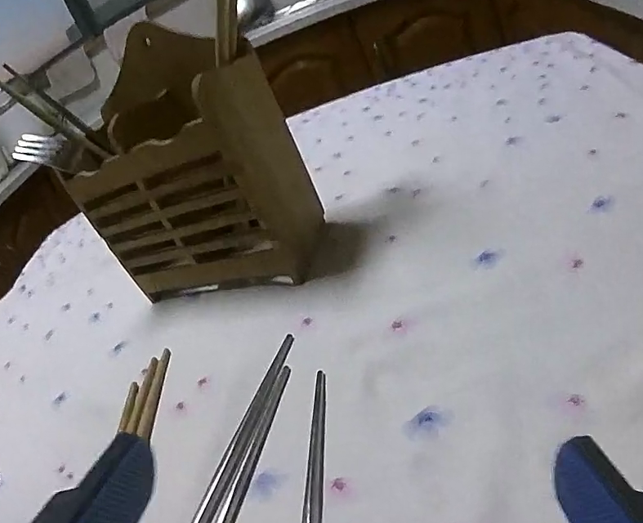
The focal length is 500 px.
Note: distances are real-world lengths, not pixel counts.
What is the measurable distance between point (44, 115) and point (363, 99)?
354 millimetres

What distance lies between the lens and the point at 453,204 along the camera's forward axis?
1.007 feet

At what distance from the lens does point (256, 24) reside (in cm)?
154.6

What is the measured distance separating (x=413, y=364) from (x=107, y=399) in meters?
0.20

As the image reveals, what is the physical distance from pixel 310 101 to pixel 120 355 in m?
1.09

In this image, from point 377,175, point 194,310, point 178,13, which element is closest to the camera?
point 194,310

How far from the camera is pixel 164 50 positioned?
30.4 centimetres

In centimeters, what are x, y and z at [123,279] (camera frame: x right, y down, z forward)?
(-17.9, 1.5, 43.2)

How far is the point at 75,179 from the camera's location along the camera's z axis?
31.2 centimetres

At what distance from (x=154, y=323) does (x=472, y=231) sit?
225 mm

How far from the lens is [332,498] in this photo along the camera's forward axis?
0.592 ft

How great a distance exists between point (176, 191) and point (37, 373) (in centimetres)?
21.7

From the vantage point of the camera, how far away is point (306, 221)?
32.4 centimetres

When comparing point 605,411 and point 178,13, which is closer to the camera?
point 605,411

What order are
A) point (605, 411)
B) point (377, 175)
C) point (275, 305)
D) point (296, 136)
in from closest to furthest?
point (605, 411)
point (275, 305)
point (377, 175)
point (296, 136)

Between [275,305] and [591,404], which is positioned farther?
[275,305]

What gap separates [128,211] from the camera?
32.0cm

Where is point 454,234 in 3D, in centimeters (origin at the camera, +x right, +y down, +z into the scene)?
(7.6, -1.6, 28.3)

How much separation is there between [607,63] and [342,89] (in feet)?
3.13

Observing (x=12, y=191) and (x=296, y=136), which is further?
(x=12, y=191)

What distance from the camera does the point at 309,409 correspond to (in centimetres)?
22.4

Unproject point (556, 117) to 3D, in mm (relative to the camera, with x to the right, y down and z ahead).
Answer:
(177, -113, 344)

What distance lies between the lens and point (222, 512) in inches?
7.63
